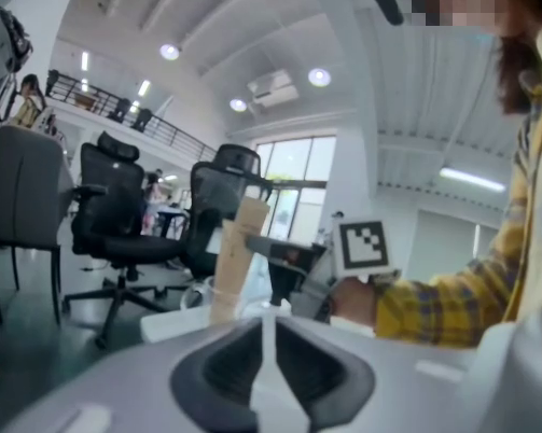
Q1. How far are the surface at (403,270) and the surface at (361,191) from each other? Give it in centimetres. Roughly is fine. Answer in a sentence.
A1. Measured point to point, the surface at (403,270) and the surface at (361,191) are 218 cm apart.

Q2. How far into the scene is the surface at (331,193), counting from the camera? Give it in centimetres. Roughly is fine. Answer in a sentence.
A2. The surface at (331,193) lies at roughly 429 cm from the camera.

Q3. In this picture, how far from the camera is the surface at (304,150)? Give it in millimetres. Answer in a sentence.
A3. The z-distance from the camera to the surface at (304,150) is 5259 mm.

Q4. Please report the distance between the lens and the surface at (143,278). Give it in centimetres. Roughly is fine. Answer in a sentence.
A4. The depth of the surface at (143,278) is 102 cm.

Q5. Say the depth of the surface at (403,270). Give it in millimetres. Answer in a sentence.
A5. The surface at (403,270) is at a depth of 3010 mm.

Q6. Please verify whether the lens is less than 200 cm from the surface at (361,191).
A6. No

